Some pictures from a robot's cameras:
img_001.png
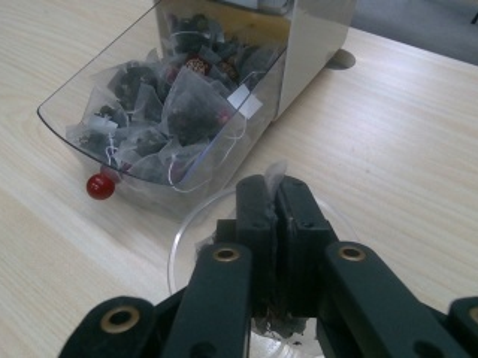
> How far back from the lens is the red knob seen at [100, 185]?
The camera is 20.6 cm from the red knob seen at [100, 185].
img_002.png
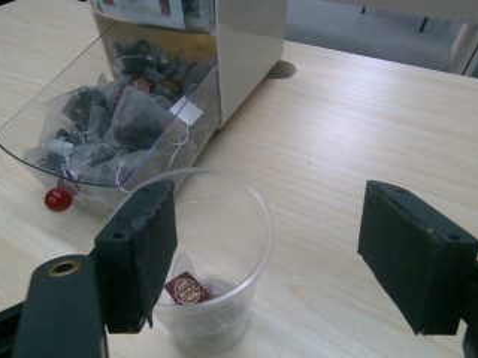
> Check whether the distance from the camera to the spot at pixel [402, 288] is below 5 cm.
no
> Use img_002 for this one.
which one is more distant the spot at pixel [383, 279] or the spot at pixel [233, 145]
The spot at pixel [233, 145] is more distant.
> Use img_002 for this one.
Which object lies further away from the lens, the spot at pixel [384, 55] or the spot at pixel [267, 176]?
The spot at pixel [384, 55], I'd say.
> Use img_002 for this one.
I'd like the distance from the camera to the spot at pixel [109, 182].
About 20.9 cm from the camera.
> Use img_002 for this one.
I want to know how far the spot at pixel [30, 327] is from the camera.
It's roughly 4.9 cm from the lens.
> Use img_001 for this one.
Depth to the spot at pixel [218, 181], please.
22.2 cm or so.
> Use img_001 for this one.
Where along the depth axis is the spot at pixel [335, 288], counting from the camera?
About 6.7 cm from the camera.
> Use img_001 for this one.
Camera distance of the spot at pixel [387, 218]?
The depth is 23.7 cm.
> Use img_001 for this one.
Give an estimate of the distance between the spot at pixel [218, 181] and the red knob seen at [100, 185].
Around 7.6 cm.
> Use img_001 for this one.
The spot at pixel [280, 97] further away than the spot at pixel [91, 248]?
yes
